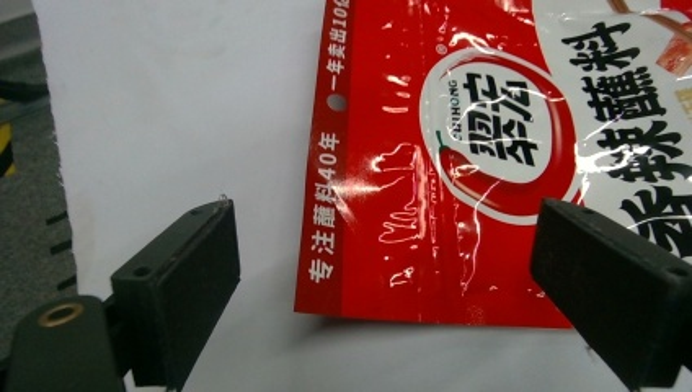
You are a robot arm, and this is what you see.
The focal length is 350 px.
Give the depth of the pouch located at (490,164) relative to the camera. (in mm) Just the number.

136

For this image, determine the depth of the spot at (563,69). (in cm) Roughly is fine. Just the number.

16

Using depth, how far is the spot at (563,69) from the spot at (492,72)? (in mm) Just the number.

33

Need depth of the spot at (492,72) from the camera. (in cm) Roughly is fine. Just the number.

16

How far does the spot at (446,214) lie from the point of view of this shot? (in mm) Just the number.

125

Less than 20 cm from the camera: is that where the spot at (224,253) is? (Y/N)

Y

